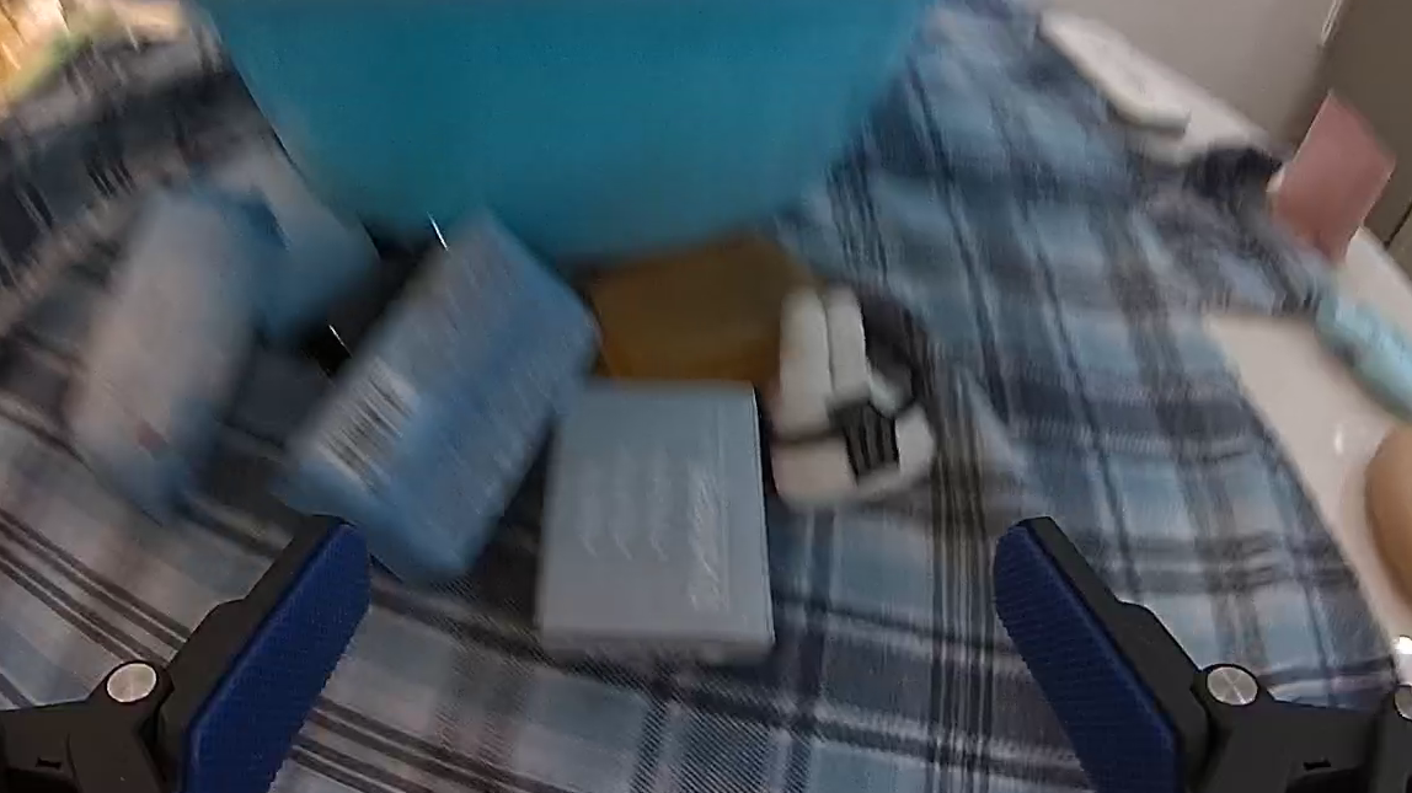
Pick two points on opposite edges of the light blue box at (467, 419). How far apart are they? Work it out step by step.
Physical span ≈ 4.5 cm
Edge pixels: (367, 345), (530, 466)
Span in the image = √((530 - 367)² + (466 - 345)²) = 203 px
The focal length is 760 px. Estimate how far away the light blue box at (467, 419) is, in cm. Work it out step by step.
Depth = focal length · physical span / span in the image = 760 · 4.5 / 203 = 16.8 cm
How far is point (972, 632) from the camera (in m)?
0.157
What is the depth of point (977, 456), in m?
0.175
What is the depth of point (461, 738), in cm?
13.6
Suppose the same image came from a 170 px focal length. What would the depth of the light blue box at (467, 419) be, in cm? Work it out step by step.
Depth = focal length · physical span / span in the image = 170 · 4.5 / 203 = 3.8 cm
